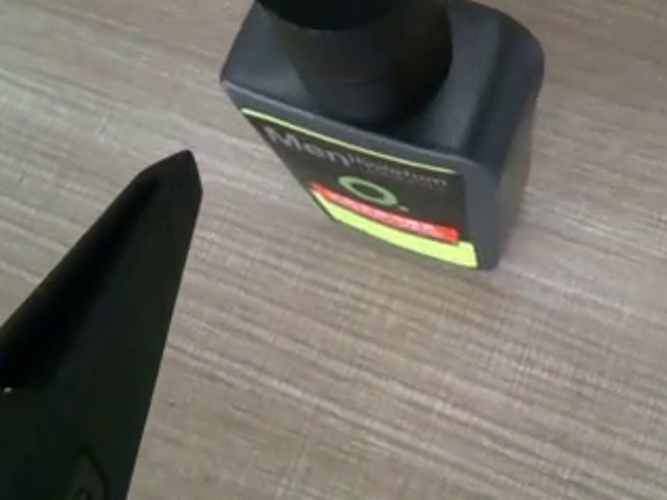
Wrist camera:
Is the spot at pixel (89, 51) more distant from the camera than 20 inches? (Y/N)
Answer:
N
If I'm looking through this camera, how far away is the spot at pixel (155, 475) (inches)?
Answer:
The spot at pixel (155, 475) sits about 10.0 inches away.
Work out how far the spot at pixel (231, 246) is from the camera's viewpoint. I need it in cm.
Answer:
It's 26.7 centimetres away.
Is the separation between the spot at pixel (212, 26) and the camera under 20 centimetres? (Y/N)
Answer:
N
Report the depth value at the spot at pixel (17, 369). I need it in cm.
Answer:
8.1 centimetres or so.
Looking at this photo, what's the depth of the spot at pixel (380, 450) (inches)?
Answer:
It's about 9.4 inches away.
